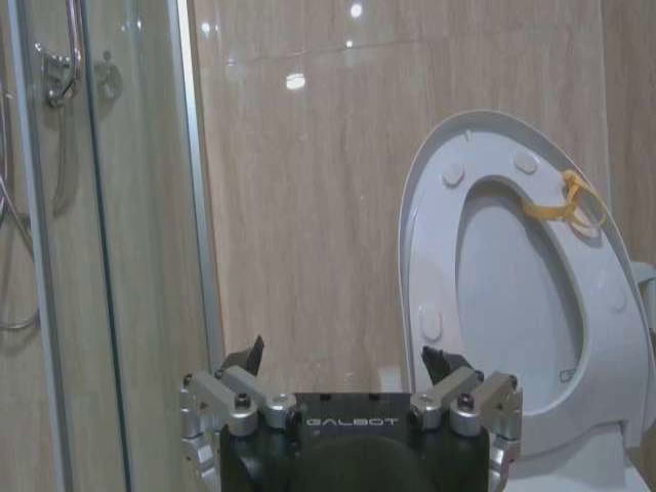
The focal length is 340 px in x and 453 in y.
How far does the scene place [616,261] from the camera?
21.06 inches

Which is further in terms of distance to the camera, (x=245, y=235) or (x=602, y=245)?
(x=245, y=235)

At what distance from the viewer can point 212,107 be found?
84.1 centimetres

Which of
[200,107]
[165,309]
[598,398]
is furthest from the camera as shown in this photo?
[200,107]

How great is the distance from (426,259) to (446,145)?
18.5 centimetres

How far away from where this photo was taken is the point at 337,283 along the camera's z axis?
84.6cm

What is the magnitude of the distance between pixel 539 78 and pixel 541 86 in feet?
0.055

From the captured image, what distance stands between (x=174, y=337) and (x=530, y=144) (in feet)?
2.448

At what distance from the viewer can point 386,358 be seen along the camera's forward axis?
33.49 inches

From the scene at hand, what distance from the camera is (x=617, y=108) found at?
0.837 meters

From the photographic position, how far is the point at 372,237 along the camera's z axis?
0.852m

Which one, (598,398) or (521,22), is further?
(521,22)

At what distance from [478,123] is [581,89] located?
1.522 ft

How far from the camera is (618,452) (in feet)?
1.738

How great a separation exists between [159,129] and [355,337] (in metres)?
0.568

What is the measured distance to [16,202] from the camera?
818mm

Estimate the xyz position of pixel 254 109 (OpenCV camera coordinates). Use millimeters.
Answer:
(-189, -266, 842)

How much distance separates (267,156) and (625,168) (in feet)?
2.966

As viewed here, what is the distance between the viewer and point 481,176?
587 mm

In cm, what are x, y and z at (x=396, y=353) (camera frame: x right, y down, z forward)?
(16.9, 19.7, 85.0)

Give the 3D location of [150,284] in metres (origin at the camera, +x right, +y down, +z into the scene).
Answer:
(-0.325, 0.047, 0.603)

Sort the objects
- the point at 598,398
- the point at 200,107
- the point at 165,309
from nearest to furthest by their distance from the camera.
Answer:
the point at 598,398 → the point at 165,309 → the point at 200,107

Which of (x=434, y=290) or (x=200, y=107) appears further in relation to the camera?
(x=200, y=107)
